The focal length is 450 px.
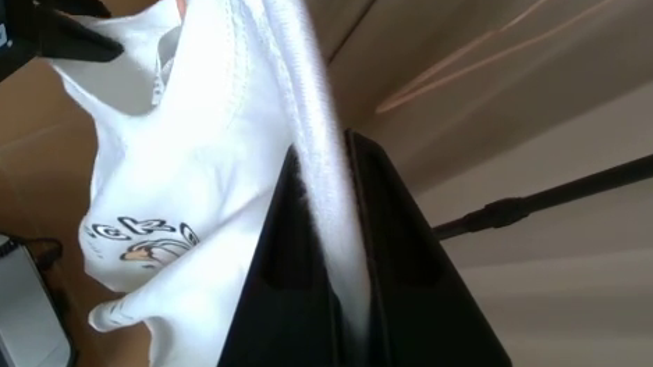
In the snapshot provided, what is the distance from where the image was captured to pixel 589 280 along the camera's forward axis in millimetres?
894

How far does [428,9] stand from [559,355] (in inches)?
33.31

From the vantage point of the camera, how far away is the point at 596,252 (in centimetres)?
84.9

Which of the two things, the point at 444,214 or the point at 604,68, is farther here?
the point at 444,214

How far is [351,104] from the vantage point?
1240 millimetres

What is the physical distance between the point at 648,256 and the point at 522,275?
295 mm

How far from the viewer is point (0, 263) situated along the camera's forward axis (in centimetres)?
78.8

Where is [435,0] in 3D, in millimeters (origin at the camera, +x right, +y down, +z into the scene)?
(208, -351, 851)

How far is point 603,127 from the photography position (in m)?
0.72

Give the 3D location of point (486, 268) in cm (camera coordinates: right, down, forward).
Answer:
(39.2, 21.1, 112.3)

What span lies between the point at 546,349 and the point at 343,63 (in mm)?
866

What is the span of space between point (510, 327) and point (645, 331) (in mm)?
352

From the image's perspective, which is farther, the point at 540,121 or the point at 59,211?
the point at 59,211

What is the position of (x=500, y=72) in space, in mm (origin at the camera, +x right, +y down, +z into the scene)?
(319, -204, 828)

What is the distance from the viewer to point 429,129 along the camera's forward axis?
3.457 feet

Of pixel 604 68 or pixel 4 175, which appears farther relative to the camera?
pixel 4 175

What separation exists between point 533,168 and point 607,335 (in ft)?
1.25

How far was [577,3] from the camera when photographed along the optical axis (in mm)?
660

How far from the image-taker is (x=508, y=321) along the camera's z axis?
1167 mm

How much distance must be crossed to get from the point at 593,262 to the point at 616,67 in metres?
0.38

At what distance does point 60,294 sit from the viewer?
101.8 centimetres
